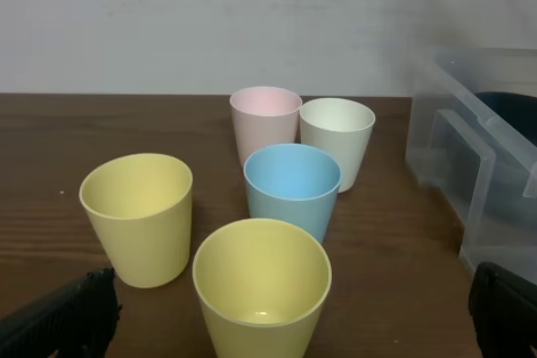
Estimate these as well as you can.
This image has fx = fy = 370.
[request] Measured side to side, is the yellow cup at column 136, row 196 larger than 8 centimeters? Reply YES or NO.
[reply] NO.
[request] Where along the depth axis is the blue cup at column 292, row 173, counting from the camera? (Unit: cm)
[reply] 32.2 centimeters.
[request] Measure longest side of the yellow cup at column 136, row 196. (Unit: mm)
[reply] 100 millimeters.
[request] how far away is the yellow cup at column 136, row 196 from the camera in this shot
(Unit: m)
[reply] 0.294 meters.
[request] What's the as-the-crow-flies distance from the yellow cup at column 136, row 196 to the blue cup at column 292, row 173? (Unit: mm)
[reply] 129 millimeters.
